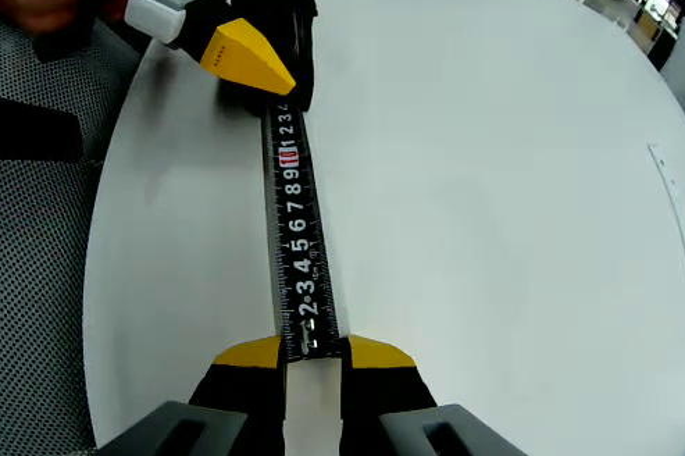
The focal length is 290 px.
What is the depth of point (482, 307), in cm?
12.7
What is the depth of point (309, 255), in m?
0.123
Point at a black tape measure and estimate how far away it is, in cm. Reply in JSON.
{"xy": [309, 331], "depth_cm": 10.7}
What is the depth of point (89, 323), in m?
0.126
